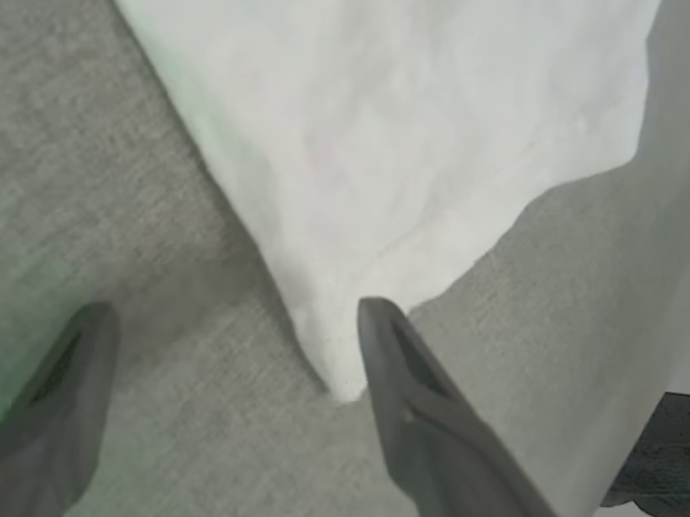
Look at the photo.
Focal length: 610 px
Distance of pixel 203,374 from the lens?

Close to 12.3 cm.

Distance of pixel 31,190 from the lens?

Close to 9.6 cm.

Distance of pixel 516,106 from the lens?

Close to 17.0 cm.

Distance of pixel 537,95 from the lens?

Close to 17.4 cm.

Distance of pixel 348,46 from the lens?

Close to 13.0 cm.

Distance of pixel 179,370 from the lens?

Close to 12.0 cm.

